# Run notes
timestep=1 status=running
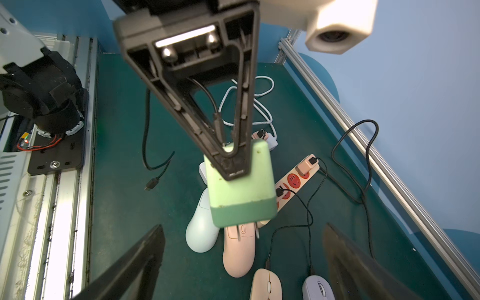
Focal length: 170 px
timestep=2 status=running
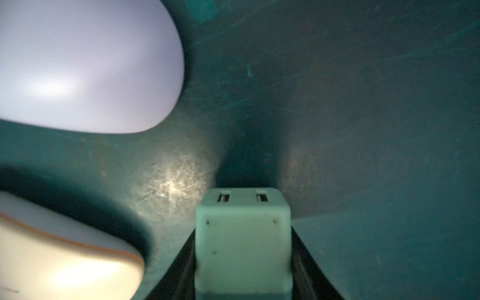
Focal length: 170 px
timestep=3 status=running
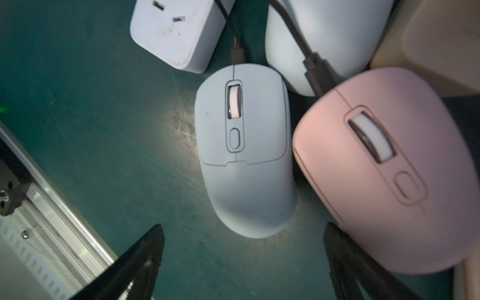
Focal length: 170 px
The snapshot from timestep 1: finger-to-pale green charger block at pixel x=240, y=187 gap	2.8cm
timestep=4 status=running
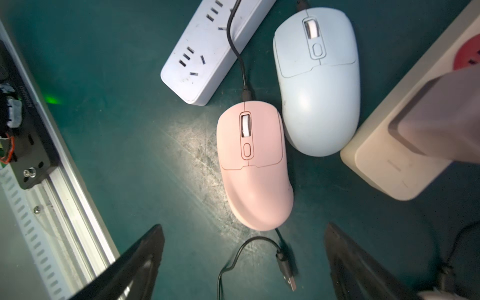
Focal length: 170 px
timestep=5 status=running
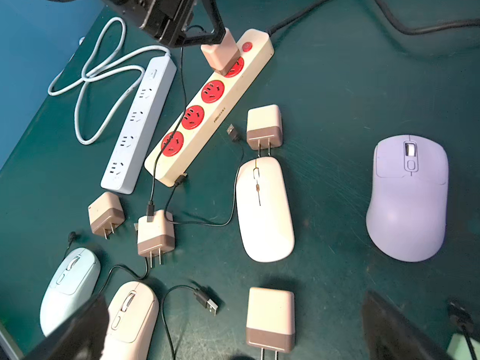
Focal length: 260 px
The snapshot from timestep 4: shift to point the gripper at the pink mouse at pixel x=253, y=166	0.9cm to the right, then 1.6cm up
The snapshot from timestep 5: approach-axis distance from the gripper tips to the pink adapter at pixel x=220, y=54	31.0cm
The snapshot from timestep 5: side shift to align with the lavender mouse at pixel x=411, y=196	15.9cm to the right
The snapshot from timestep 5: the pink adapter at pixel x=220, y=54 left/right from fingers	1.2cm to the left
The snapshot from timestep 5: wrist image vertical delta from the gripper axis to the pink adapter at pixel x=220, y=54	6.3cm up
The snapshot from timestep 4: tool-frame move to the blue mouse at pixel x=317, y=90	5.6cm to the right, then 6.5cm up, then 6.2cm forward
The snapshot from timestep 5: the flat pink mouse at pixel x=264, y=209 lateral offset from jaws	3.8cm to the right
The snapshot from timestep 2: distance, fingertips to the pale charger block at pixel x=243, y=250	2.5cm
